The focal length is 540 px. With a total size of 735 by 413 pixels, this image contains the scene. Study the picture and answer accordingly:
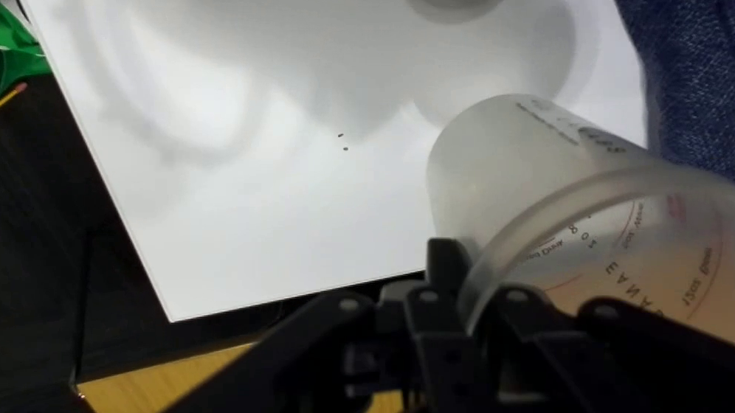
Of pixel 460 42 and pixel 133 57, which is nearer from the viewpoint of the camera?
pixel 133 57

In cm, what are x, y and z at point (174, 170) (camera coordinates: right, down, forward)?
(-12.2, -2.3, 33.9)

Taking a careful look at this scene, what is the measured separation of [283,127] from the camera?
0.338 m

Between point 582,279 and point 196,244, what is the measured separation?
26.3cm

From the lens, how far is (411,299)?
0.422ft

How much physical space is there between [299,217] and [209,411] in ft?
0.960

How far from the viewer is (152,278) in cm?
38.2

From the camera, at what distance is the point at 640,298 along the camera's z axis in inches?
7.65

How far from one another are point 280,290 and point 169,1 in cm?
22.1

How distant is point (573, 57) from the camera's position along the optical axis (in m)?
0.355

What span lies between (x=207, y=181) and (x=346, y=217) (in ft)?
0.328

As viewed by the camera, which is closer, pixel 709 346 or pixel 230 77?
pixel 709 346

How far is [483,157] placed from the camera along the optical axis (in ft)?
0.613

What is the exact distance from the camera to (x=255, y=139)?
1.112 ft

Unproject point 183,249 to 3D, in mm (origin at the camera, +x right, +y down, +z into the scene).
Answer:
(-129, 30, 374)

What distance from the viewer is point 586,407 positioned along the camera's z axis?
0.086m

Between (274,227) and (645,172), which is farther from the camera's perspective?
(274,227)

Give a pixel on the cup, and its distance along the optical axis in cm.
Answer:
[499, 167], 17.2 cm
